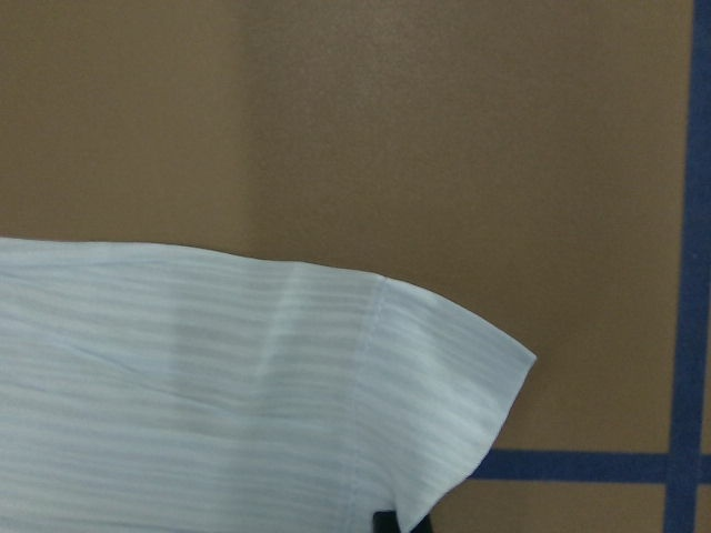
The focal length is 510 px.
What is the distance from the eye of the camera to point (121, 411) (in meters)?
0.16

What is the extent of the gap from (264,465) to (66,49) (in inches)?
5.63

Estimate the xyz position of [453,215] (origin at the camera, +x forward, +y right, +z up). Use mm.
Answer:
(159, 30, 15)

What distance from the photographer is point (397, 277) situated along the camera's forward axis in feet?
0.53

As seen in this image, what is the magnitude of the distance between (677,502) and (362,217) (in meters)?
0.14

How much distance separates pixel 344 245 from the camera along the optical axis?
160 mm

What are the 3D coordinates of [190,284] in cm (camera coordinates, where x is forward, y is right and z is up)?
(16.1, -5.2, -0.6)

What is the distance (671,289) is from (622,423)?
4.5 cm

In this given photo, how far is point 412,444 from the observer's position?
156 millimetres

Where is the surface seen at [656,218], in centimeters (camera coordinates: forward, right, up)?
(15.9, 9.3, 1.5)

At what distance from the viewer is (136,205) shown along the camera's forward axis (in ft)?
0.52

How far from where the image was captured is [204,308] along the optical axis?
6.32 inches

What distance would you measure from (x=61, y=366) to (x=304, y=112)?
111mm

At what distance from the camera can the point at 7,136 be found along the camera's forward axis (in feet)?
0.52

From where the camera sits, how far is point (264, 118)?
15.8 centimetres

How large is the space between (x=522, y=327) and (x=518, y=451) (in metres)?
0.04

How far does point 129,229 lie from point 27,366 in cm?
5.5

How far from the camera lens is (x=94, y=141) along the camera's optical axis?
0.16m
